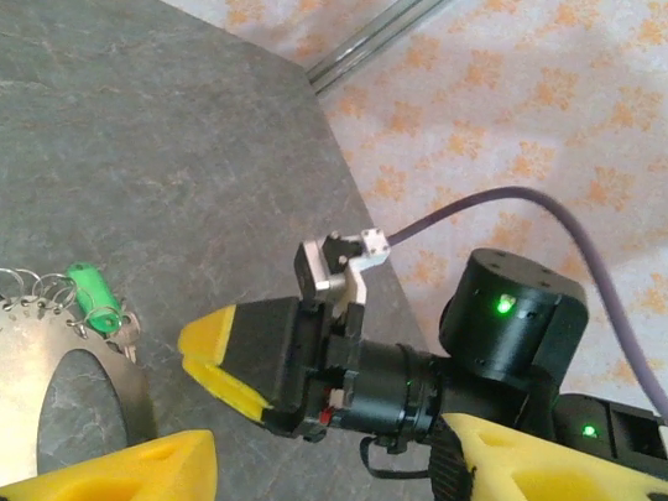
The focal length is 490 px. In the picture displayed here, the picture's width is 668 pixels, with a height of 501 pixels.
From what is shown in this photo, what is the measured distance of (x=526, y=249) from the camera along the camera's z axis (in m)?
0.648

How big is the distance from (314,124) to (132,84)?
0.310 m

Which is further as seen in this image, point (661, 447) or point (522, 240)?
point (522, 240)

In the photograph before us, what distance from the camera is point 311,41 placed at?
2.268 ft

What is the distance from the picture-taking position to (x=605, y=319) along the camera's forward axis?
605mm

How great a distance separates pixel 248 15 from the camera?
588 mm

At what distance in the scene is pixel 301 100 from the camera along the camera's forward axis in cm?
68.3

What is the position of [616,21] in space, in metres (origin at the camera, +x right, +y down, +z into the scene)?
(0.332, -0.269, 0.584)

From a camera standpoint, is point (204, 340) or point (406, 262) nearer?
point (204, 340)

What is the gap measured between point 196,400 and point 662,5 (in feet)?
2.112

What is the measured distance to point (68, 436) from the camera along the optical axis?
0.826 ft

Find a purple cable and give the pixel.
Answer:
(523, 194)

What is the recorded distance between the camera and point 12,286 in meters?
0.262

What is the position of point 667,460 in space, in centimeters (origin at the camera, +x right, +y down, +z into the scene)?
(16.9, 10.6, 24.7)

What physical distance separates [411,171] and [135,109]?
0.423m

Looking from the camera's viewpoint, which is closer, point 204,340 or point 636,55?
point 204,340

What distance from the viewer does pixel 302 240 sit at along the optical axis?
1.735 ft

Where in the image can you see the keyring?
(97, 298)

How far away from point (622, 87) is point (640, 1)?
9.4cm
